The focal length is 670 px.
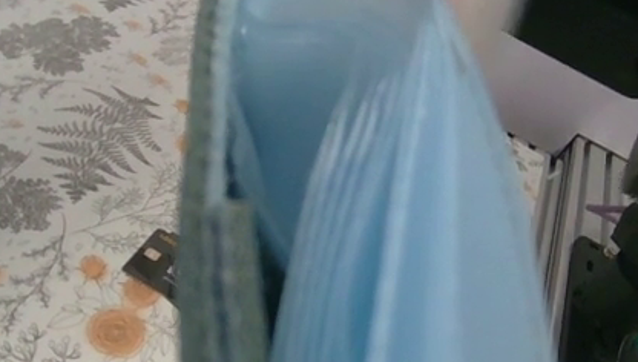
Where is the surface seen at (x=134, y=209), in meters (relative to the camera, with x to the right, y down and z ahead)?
(-0.149, 0.023, 0.522)

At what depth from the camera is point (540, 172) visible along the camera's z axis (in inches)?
31.24

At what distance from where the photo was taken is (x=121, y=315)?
1.471 ft

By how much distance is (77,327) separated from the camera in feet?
1.408

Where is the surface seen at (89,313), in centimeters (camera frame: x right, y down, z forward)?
(-15.7, 9.1, 44.0)

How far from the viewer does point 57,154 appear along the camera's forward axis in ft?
1.754

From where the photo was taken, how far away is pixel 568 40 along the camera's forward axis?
0.592ft

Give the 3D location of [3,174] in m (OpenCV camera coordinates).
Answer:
(-0.246, -0.006, 0.498)

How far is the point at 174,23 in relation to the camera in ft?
2.417

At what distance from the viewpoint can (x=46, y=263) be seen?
45.7 centimetres

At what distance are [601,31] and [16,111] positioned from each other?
0.502 metres

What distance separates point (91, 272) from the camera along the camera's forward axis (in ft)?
1.527

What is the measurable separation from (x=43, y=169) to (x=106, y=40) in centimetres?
20.4

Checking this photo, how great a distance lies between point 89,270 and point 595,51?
384 millimetres

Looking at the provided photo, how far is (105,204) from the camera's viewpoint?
51.4 cm
